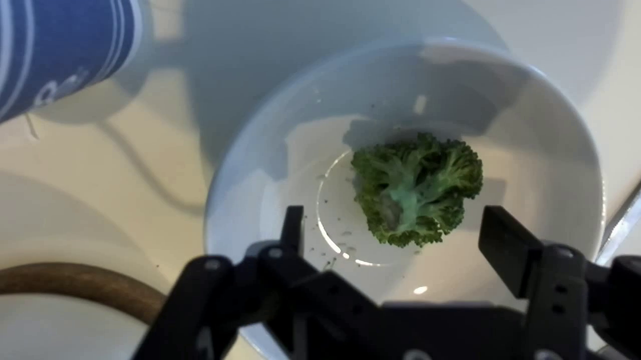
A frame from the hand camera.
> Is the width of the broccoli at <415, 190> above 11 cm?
No.
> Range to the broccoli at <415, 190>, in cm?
Looks like 16.8 cm.
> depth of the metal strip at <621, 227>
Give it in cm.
The metal strip at <621, 227> sits about 23.0 cm away.
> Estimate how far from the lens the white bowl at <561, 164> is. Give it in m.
It's 0.169 m away.
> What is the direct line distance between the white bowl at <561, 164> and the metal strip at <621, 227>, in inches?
Around 4.2 in.
